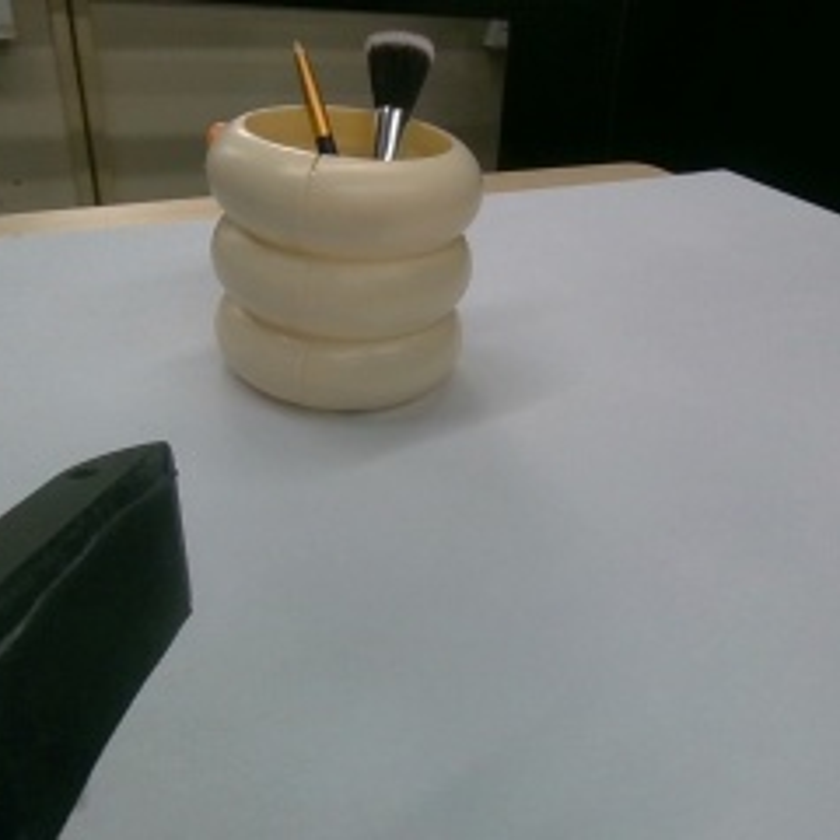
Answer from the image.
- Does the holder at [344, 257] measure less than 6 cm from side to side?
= No.
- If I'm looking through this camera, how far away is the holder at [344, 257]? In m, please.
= 0.263
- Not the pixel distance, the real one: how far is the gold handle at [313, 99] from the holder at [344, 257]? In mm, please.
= 85
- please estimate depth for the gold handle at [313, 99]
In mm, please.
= 304
